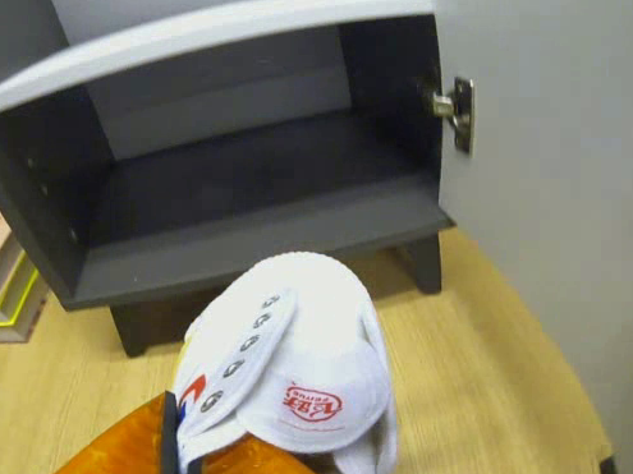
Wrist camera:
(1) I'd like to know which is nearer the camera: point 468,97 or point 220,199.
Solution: point 468,97
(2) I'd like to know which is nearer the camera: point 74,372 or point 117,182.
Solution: point 74,372
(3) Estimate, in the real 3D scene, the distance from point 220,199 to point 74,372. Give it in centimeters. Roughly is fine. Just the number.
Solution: 28
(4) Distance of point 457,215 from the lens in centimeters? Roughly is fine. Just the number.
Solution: 36
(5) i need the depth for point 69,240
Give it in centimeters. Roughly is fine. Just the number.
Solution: 35
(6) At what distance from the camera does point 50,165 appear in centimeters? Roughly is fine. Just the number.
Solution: 33
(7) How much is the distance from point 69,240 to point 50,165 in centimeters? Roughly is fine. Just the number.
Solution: 9
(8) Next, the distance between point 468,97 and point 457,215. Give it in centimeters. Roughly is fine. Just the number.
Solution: 12
